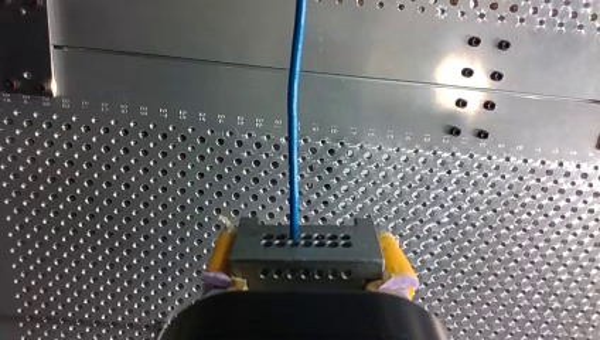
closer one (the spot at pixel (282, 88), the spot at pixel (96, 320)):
The spot at pixel (282, 88).
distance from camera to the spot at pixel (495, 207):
480 millimeters.
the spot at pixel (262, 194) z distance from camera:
472 millimeters.
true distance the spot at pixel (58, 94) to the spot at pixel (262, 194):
232 millimeters.
